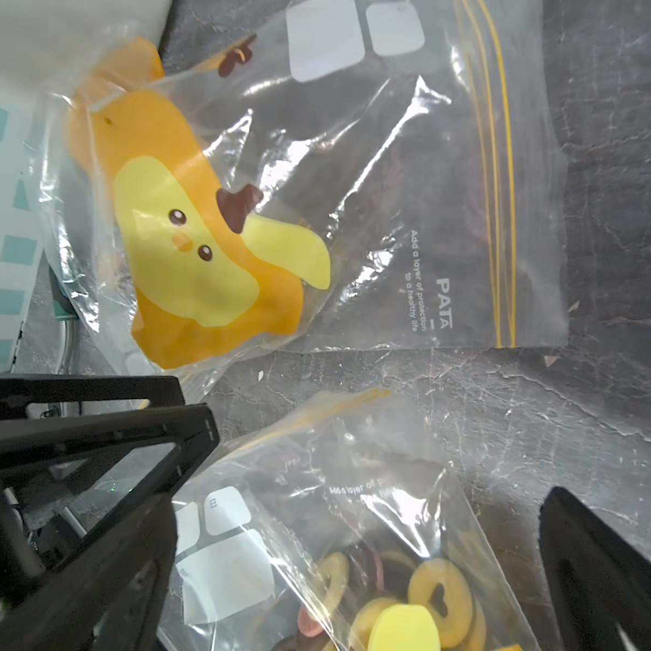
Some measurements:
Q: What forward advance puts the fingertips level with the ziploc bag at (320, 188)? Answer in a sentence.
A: The forward distance from the fingertips along the gripper's axis to the ziploc bag at (320, 188) is 10cm.
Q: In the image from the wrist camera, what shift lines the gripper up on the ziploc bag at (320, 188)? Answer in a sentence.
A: Pointing the fingers straight at the ziploc bag at (320, 188) calls for a shift of 2cm left and 6cm up.
